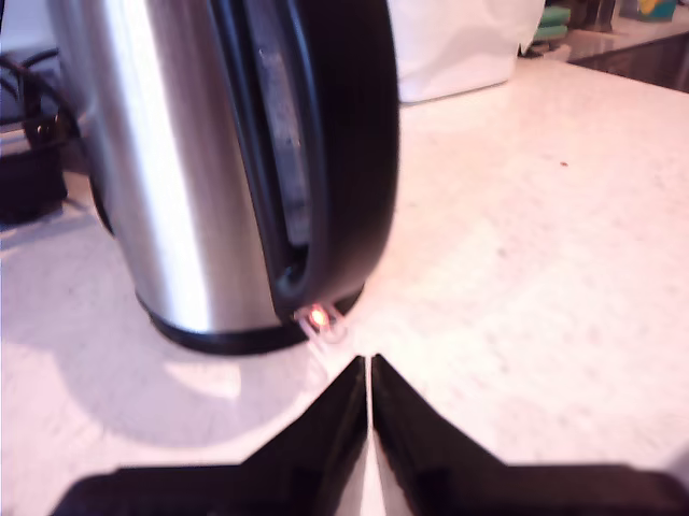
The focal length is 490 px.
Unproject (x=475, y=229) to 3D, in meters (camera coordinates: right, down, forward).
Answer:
(0.095, -0.031, 0.389)

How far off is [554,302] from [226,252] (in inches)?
8.14

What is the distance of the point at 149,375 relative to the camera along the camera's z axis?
0.918ft

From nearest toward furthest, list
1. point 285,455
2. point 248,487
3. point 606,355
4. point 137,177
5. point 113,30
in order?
point 248,487 < point 285,455 < point 113,30 < point 137,177 < point 606,355

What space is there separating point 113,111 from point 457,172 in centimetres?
34.1

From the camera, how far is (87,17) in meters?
0.17

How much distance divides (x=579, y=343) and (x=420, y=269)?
115mm

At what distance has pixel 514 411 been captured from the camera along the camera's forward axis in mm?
247

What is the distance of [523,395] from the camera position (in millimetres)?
255

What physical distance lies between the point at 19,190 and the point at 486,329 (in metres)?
0.38

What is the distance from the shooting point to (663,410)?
24.3 centimetres

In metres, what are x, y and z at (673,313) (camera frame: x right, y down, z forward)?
(0.193, 0.028, 0.299)

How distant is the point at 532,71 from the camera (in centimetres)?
73.1

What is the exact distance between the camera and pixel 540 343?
285 millimetres

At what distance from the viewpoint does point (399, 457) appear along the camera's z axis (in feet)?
0.28

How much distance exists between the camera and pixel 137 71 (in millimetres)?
183

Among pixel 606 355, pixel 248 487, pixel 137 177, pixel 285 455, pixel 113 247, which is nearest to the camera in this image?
pixel 248 487

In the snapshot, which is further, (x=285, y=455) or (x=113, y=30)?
(x=113, y=30)

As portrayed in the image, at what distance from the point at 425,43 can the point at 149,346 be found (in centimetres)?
47.7

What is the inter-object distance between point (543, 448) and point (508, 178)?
28.9 centimetres

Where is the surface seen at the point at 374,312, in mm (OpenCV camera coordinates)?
(11, 29, 314)

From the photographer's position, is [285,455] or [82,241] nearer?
[285,455]

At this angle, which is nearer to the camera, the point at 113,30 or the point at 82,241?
the point at 113,30
